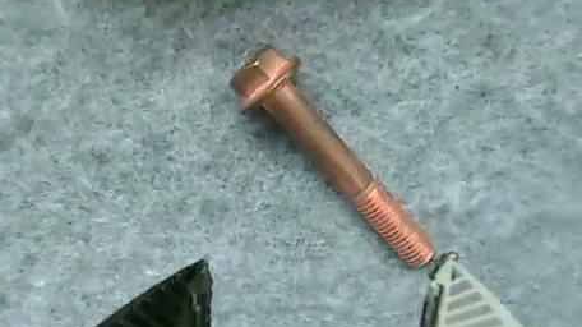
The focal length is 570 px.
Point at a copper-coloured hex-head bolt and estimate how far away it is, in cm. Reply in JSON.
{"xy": [264, 83], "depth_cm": 14.4}
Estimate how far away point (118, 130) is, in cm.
16.1
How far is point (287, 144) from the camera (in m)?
0.16
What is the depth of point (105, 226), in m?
0.17
